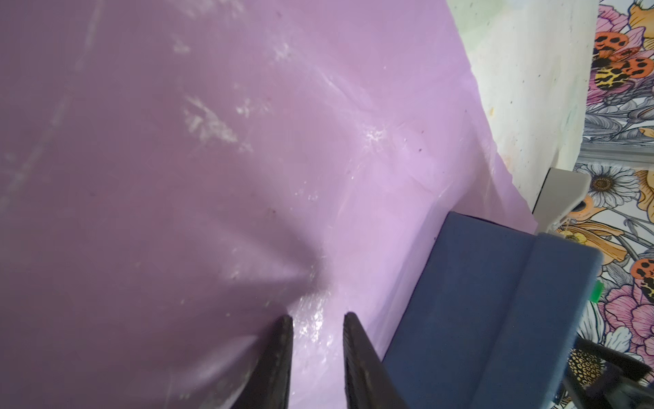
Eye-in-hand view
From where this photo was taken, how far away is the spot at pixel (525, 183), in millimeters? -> The spot at pixel (525, 183) sits about 321 mm away.
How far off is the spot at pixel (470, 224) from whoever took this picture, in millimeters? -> The spot at pixel (470, 224) sits about 153 mm away.
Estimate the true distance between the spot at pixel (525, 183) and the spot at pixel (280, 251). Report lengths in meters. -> They're about 0.372 m apart.
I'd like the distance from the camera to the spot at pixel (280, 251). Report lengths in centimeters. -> It's about 8.5 cm away.
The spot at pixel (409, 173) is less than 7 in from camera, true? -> Yes.
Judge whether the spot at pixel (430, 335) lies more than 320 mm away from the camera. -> No.
